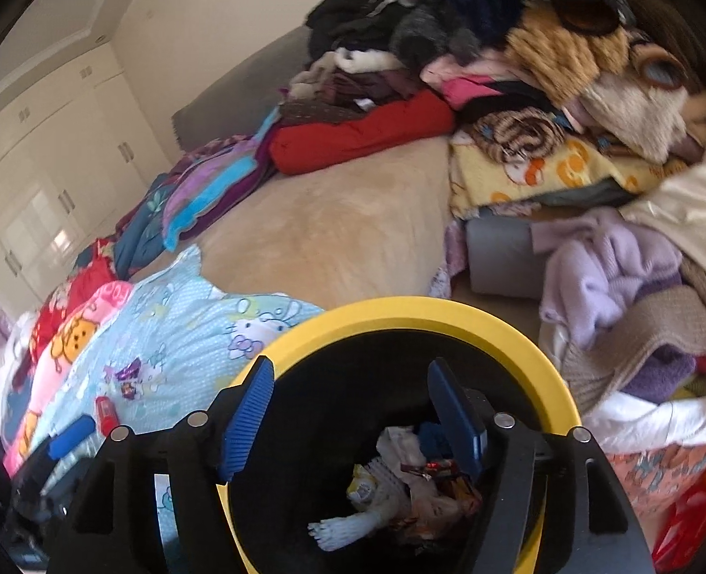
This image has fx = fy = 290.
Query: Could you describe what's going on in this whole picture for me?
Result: A gripper with blue-padded fingers is positioned over a black bin with a yellow rim that holds some crumpled rubbish. Around it are large heaps of clothes and blankets, many piled on a beige sofa, with a light blue cartoon-print fabric on the left. White cupboards line the wall in the background.
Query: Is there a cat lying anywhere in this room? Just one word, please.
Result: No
Query: How far away from the viewer does the spot located at (130, 375) sit?
Result: around 32.3 cm
Query: Next, the distance between the spot at pixel (496, 186) and the spot located at (130, 375).
Result: around 78.8 cm
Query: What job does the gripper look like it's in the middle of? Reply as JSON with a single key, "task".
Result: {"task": "putting trash into a bin"}
